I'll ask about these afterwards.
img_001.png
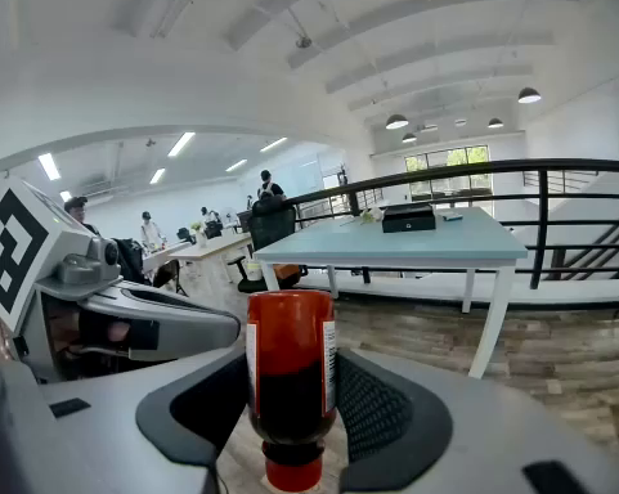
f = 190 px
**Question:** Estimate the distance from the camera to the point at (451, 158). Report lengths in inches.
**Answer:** ~206.0 in

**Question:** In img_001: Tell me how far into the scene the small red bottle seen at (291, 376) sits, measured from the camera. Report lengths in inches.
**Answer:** ~3.4 in

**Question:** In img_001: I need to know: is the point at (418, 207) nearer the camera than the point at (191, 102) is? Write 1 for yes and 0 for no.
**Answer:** 1

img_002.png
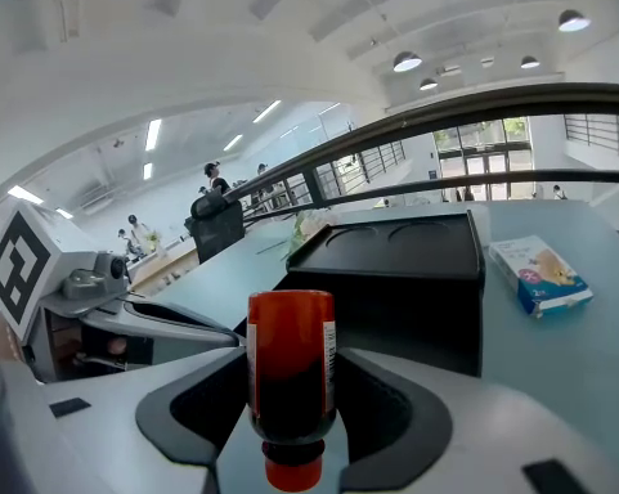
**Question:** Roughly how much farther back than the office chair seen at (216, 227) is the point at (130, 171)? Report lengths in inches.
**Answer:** ~72.5 in

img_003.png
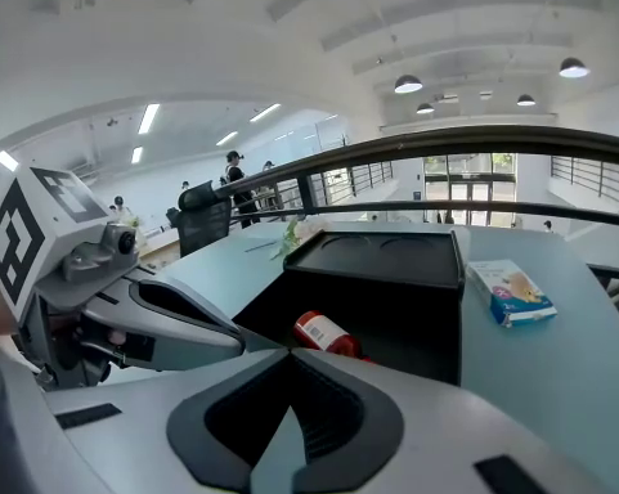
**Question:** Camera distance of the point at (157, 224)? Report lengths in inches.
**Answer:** ~148.3 in

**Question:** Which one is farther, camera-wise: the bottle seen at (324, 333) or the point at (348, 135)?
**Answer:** the point at (348, 135)

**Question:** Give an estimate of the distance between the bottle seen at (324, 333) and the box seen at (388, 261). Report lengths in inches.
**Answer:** ~5.2 in

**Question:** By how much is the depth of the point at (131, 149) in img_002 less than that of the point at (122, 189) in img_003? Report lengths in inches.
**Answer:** 17.7 in

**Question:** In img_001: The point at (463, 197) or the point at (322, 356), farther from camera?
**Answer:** the point at (463, 197)

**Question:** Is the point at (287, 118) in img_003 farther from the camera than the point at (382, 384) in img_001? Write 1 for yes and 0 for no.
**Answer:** 1

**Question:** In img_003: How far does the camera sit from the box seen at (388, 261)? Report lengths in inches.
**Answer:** ~10.0 in

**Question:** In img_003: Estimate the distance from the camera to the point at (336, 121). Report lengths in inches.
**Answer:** ~165.8 in

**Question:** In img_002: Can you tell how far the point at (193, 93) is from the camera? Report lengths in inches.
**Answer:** ~69.9 in

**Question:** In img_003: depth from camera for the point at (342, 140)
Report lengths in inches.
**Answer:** ~170.4 in

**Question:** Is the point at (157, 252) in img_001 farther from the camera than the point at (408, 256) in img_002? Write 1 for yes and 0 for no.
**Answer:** 1

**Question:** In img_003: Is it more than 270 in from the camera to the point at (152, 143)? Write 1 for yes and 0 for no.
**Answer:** 0

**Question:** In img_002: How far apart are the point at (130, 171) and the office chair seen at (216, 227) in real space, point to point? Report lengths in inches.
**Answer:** ~157.8 in

